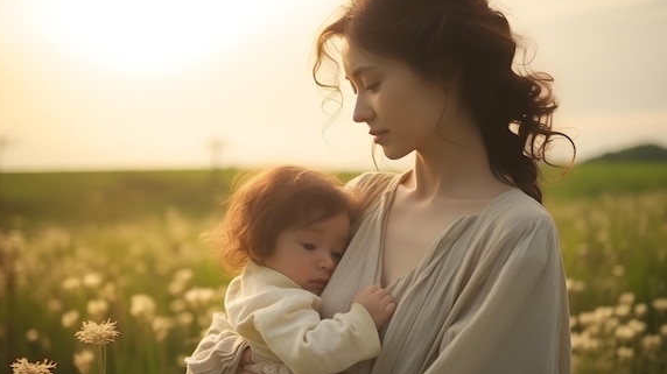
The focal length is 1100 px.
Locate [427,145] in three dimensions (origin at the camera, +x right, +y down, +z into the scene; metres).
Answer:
(0.19, -0.08, 2.23)

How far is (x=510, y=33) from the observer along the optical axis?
224 cm

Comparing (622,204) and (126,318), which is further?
(622,204)

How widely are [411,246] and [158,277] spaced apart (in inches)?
62.9

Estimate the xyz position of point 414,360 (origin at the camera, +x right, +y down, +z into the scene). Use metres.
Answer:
(0.15, 0.33, 2.09)

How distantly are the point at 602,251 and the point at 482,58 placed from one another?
1858 millimetres

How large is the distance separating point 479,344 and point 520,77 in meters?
0.57

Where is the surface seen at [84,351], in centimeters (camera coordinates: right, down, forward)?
(-74, 49, 326)

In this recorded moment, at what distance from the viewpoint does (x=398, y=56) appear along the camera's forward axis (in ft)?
6.97

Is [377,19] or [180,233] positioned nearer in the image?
[377,19]

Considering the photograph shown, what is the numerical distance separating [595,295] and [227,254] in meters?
1.82

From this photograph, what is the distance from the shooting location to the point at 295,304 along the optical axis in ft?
6.86

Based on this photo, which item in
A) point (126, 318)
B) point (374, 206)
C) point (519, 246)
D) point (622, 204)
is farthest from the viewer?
point (622, 204)

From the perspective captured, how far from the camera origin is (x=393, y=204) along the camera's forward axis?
2355 mm

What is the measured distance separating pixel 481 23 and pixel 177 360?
5.76ft

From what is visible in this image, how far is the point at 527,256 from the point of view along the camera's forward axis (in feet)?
6.60

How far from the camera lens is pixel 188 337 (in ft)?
11.5

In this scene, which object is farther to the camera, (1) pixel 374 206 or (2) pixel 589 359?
(2) pixel 589 359

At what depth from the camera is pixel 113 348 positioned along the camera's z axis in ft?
11.3

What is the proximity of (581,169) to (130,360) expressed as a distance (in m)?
2.54

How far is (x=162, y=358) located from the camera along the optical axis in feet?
11.3

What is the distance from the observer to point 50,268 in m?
3.55

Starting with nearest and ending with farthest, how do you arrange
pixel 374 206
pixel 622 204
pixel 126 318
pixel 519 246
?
1. pixel 519 246
2. pixel 374 206
3. pixel 126 318
4. pixel 622 204
